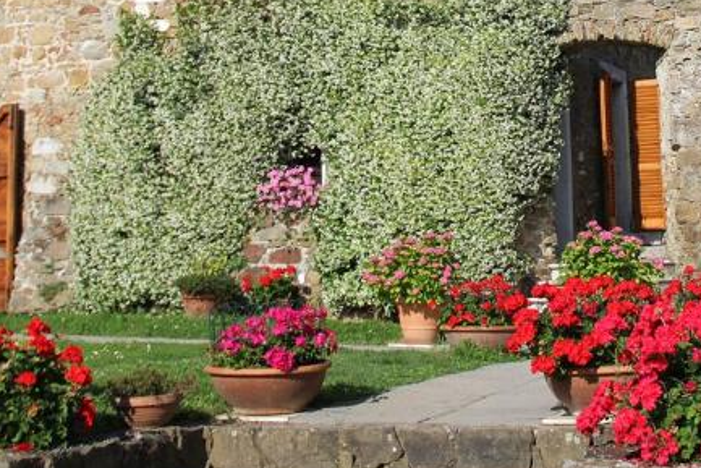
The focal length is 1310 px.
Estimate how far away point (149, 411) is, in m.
6.828
